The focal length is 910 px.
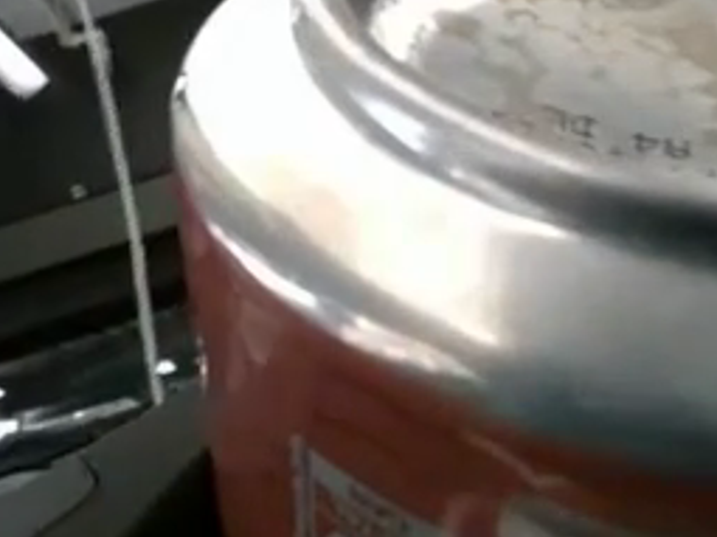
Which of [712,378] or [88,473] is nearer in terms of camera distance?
[712,378]

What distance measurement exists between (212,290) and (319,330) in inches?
0.45

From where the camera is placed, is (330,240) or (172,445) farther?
(172,445)

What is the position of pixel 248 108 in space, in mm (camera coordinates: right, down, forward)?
(-8, -11, 65)

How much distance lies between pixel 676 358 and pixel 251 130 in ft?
0.105

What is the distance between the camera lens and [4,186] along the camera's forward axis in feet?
15.562

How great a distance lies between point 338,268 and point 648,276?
0.063 feet

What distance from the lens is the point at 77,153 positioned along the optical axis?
15.951ft

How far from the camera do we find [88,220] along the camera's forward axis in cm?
472.8

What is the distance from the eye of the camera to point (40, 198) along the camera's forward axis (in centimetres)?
475.4

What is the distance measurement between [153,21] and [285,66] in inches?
210.56

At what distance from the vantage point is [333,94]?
0.207 ft

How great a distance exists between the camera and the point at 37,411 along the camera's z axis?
170.54 inches

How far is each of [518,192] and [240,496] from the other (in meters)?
0.033

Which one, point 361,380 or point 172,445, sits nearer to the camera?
point 361,380

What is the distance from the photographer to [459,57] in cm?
7.3

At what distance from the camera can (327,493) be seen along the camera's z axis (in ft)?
0.205

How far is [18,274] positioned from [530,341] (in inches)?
190.93

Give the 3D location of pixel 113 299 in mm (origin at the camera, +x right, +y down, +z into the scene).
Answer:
(-1184, 146, 4637)

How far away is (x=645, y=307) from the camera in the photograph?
0.053m

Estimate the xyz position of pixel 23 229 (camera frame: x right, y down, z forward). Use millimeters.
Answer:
(-1637, -202, 4688)
